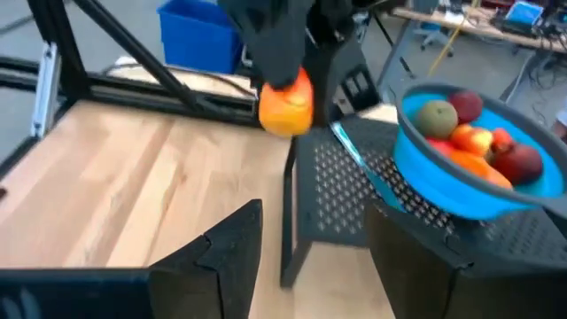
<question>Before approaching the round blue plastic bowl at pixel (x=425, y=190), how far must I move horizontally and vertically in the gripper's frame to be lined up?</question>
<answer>right: 0.143 meters, down: 0.083 meters</answer>
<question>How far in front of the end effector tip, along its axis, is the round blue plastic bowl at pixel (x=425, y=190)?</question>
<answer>0.186 meters</answer>
